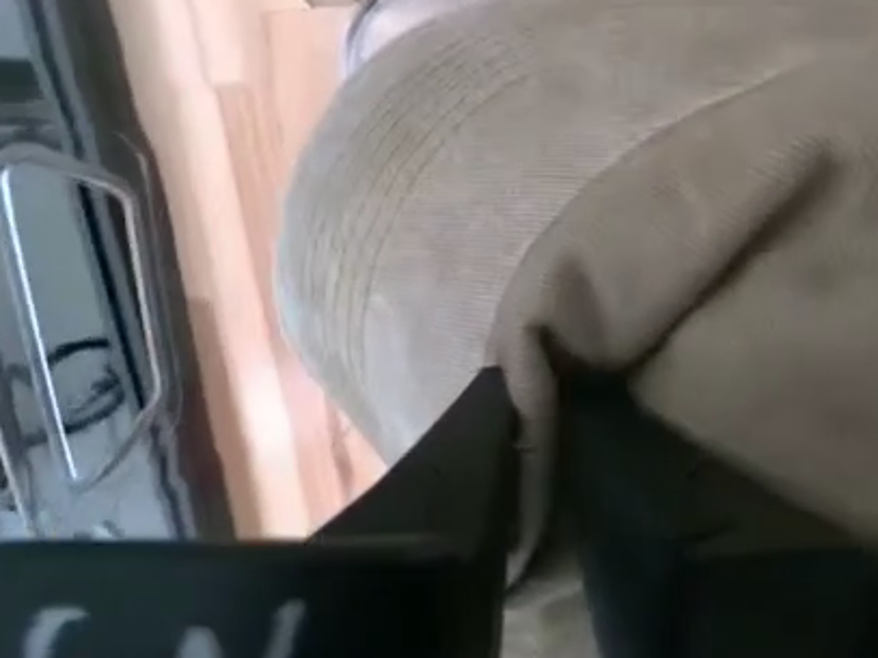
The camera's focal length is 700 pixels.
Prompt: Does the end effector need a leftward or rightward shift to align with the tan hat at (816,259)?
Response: Right

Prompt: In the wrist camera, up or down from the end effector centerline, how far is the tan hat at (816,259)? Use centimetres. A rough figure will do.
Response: 3 centimeters up

